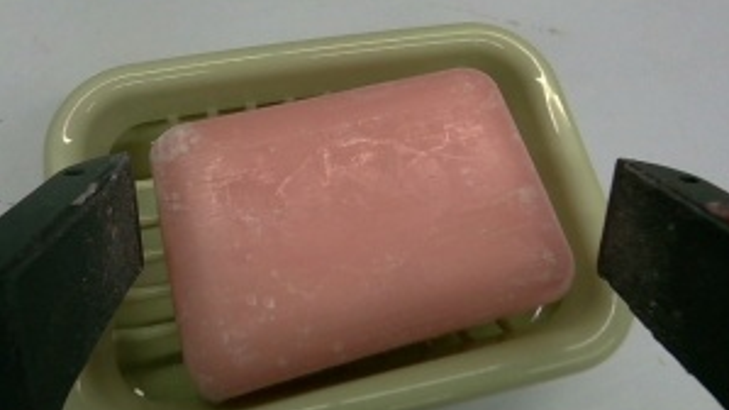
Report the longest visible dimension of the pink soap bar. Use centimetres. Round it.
Looks like 7 centimeters.
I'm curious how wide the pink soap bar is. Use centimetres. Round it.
5 centimeters, roughly.
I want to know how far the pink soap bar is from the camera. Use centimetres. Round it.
10 centimeters or so.
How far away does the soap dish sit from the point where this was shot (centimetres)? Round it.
It's about 10 centimeters away.
